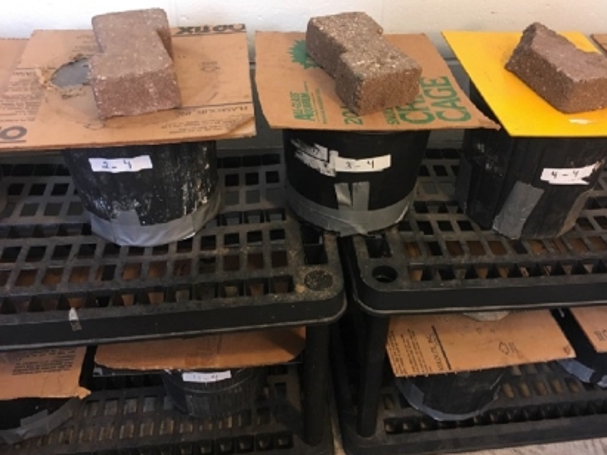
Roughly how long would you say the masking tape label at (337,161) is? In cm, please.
Approximately 16 cm.

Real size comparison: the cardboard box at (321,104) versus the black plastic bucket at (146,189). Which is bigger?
The cardboard box.

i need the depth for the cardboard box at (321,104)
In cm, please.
Approximately 152 cm.

